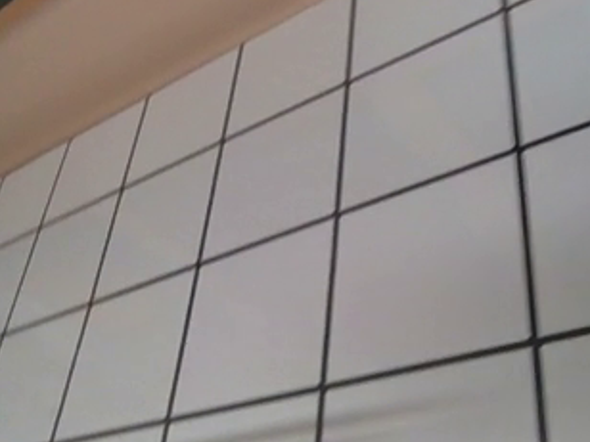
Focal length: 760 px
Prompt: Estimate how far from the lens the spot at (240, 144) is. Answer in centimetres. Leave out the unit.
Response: 49.7

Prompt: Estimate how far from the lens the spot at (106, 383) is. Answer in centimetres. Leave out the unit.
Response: 44.3

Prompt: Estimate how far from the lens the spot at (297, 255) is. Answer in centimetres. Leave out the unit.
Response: 40.2

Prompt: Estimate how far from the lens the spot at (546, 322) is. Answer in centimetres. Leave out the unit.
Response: 29.1

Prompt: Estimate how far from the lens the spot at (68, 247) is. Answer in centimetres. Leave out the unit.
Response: 56.7

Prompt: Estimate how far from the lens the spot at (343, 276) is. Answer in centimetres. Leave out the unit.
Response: 37.2

